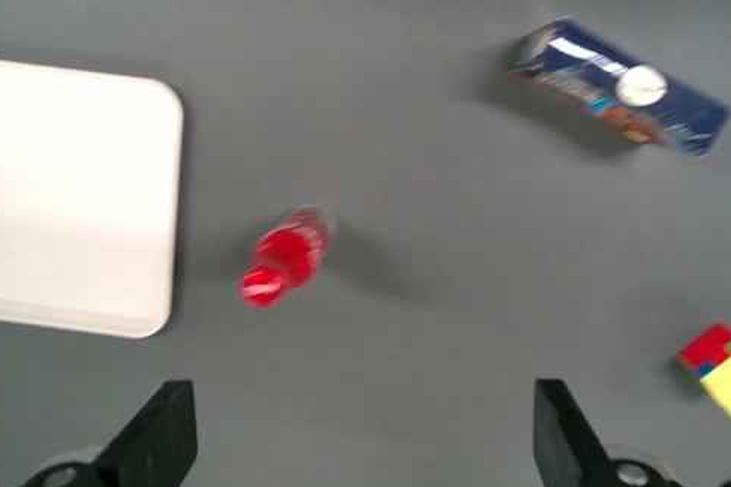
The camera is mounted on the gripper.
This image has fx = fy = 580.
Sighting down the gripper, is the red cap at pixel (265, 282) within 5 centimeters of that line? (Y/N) N
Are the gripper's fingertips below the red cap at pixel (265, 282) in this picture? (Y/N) Y.
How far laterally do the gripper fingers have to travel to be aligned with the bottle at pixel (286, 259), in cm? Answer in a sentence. The side-to-side move that centers the gripper on the bottle at pixel (286, 259) is 7.7 centimeters to the left.
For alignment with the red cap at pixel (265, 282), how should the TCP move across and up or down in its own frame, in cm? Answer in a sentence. In the end effector's frame, pointing the fingers straight at the red cap at pixel (265, 282) calls for a shift of 8.4 centimeters to the left and 4.4 centimeters down.
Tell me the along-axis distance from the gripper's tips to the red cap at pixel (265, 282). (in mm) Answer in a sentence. The approach depth from the fingertips to the red cap at pixel (265, 282) is about 256 millimeters.
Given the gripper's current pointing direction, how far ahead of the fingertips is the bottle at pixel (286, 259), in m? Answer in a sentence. The gripper's remaining advance to be level with the bottle at pixel (286, 259) is 0.296 meters.
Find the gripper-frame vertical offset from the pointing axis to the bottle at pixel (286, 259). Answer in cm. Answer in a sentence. The up/down move of the end effector in its own frame that lines it up with the bottle at pixel (286, 259) is 3.8 centimeters down.
